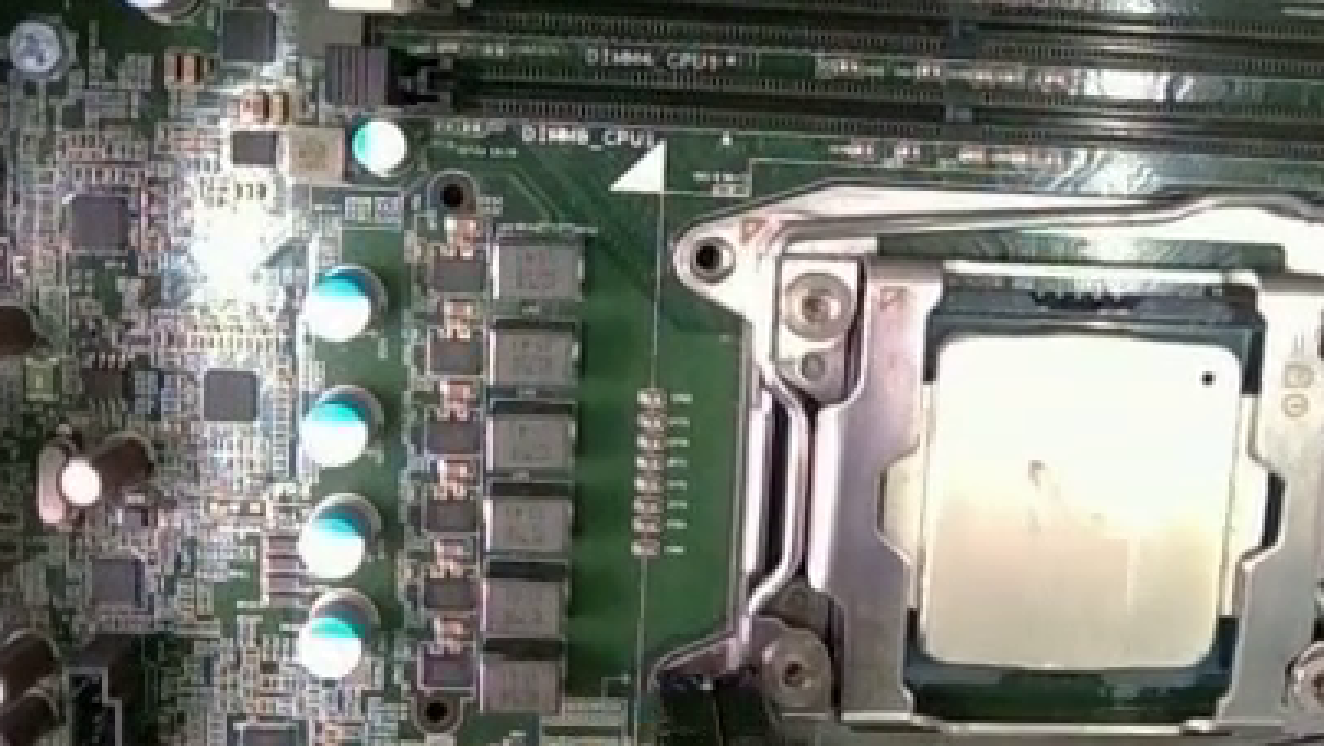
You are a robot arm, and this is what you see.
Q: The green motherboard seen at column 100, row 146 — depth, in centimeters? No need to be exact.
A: About 16 cm from the camera.
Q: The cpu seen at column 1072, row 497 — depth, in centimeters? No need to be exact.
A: About 16 cm from the camera.
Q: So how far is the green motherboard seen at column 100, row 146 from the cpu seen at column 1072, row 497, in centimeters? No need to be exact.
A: Around 13 cm.
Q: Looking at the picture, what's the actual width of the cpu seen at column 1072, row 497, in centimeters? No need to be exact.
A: Roughly 4 cm.
